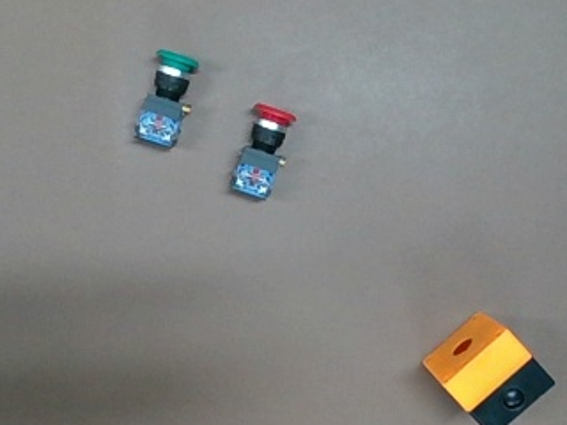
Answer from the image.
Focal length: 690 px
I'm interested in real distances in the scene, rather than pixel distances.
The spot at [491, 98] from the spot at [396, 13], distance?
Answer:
4.5 inches
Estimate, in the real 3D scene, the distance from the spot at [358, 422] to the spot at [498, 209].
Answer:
9.4 inches
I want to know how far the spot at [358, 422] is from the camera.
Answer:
25.4 inches
